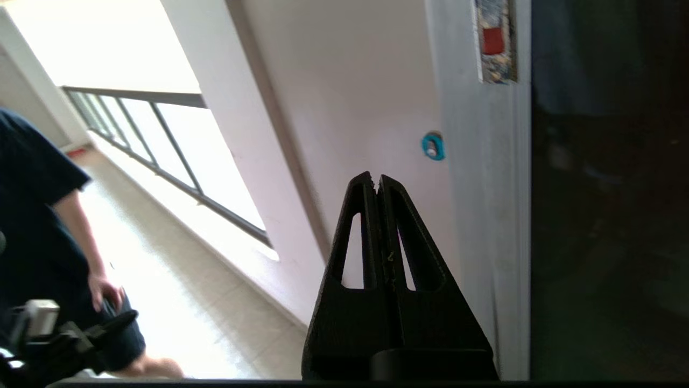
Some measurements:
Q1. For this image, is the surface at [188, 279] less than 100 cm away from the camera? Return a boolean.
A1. False

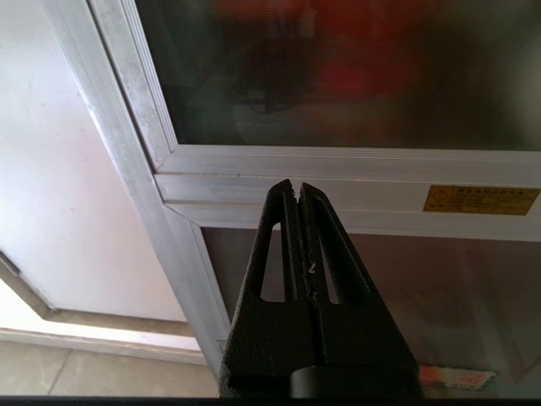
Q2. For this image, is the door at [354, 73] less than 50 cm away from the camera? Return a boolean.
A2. True

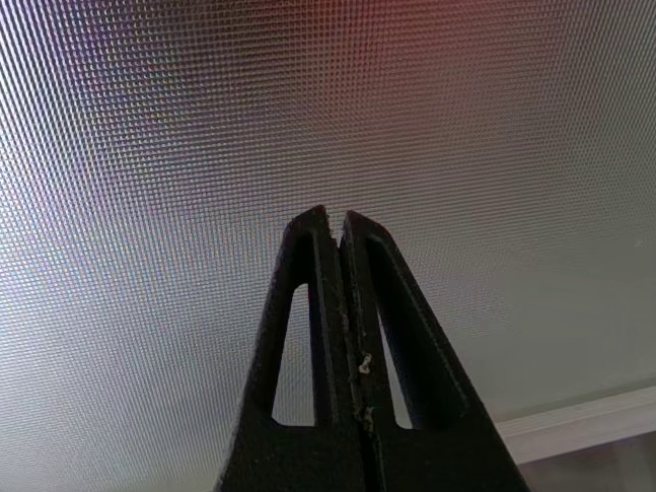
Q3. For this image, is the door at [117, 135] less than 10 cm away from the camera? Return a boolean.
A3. False

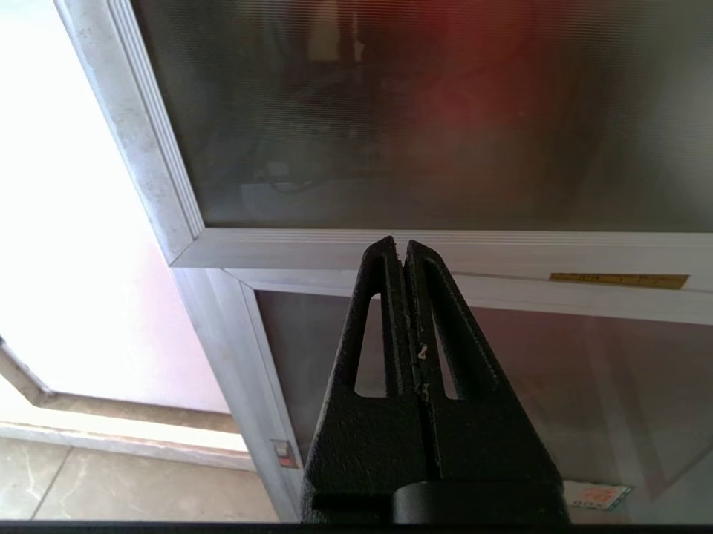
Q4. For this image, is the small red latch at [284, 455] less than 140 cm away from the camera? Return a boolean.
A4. True

